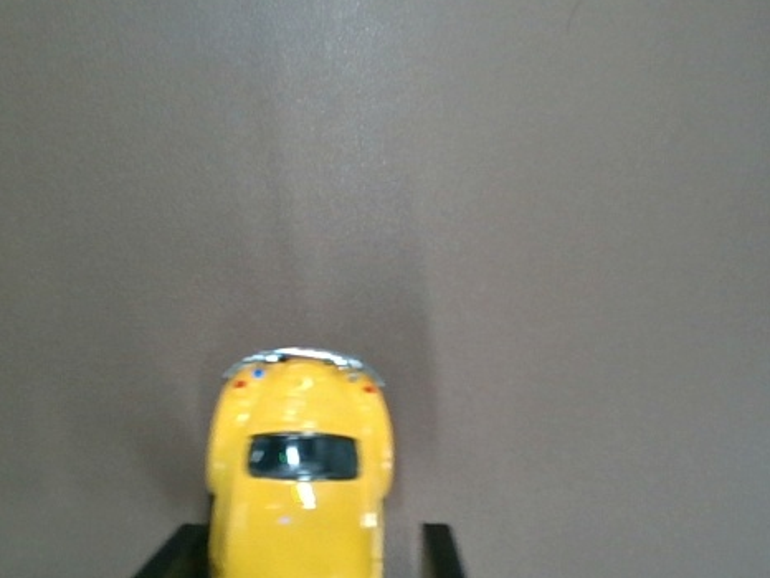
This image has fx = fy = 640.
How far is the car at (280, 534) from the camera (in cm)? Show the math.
True span ≈ 3.9 cm
Edges: (211, 531), (382, 540)
Span in the image = sqrt((382 - 211)^2 + (540 - 531)^2) = 171 px
Distance = focal length * true span / span in the image = 640 * 3.9 / 171 = 14.6 cm
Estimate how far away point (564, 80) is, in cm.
18.7
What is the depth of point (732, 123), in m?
0.195
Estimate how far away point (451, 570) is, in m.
0.132
